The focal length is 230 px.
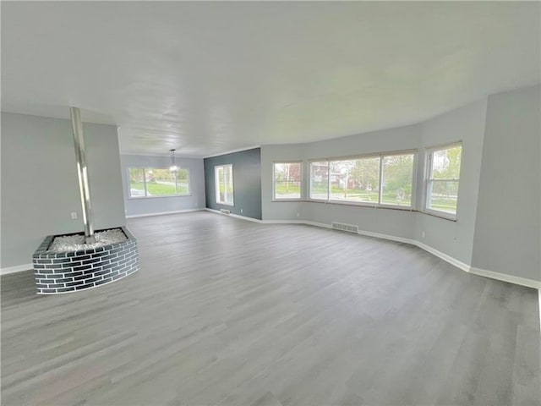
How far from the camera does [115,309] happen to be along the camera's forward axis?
2.65 meters

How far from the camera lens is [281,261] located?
411 cm

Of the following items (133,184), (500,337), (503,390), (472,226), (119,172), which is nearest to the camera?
(503,390)

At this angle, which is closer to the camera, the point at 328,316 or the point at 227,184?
the point at 328,316

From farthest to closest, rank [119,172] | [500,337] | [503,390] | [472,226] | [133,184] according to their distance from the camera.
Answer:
[133,184], [119,172], [472,226], [500,337], [503,390]

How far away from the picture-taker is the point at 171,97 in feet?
10.1

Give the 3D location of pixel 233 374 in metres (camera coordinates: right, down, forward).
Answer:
(-0.29, 1.33, 1.75)

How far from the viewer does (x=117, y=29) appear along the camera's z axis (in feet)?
5.46

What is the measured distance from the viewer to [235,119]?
4238mm

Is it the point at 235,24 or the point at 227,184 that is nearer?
the point at 235,24

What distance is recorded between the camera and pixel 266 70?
2359mm

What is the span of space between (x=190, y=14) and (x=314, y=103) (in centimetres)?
225

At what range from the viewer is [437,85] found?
2814mm

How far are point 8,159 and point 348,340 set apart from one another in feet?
18.4

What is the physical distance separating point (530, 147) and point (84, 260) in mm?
6210

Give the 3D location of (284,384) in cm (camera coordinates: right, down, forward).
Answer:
(10, 133, 166)

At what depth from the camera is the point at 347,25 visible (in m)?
1.68

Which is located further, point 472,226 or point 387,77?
point 472,226

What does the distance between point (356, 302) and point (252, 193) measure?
19.1ft

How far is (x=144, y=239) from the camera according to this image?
579 cm

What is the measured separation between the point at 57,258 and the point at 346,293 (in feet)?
12.7

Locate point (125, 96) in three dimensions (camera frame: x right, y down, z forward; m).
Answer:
(-1.94, -1.42, 3.03)

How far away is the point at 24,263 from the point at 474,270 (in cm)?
739
